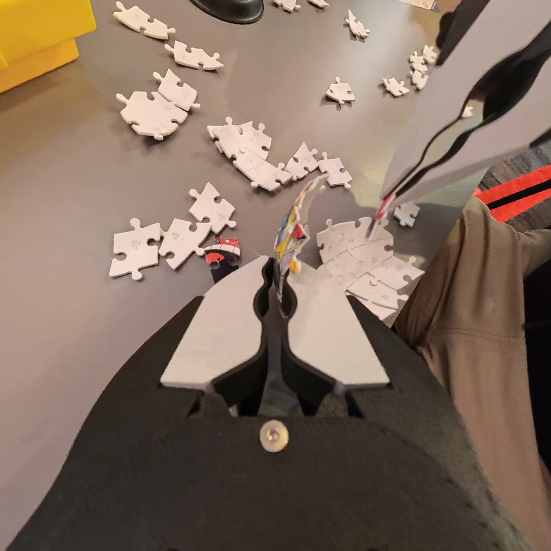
Q1. Quick one: depth of the surface at (x=174, y=91) in millimetres?
A1. I'd estimate 188mm.

Q2. depth from camera for the curved printed strip @ (x=290, y=235)
I need it in millimetres.
A2. Roughly 98mm.

Q3. I'd like the distance from the camera to the surface at (x=259, y=56). I need it in millimetres.
A3. Estimated at 234mm.

Q4. distance from the curved printed strip @ (x=290, y=235) to the surface at (x=174, y=91) in millimetres?
A4. 183mm

Q5. Verify: the surface at (x=521, y=501) has smaller depth from the camera than the surface at (x=37, y=372).
A5. no

